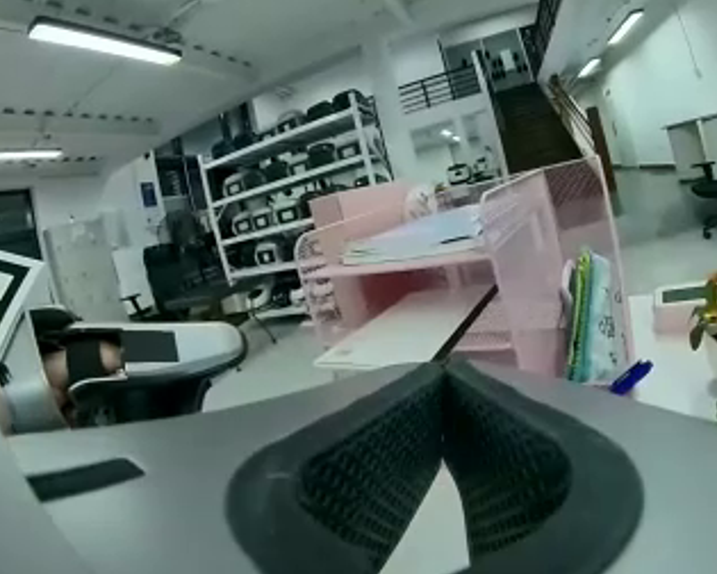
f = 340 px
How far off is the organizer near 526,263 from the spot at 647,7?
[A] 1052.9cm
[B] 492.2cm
[B]

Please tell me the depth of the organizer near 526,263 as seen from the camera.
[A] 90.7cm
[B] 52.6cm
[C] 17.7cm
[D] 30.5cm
[D]

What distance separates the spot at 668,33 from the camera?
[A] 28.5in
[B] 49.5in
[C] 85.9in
[C]

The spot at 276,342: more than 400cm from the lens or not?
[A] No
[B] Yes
[A]

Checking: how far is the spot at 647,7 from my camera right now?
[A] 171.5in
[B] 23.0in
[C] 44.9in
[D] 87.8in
[D]

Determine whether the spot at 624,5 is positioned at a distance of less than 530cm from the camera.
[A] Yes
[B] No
[A]

